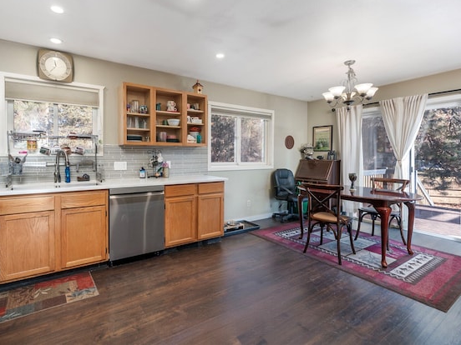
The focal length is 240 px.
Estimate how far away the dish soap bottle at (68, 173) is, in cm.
294.1
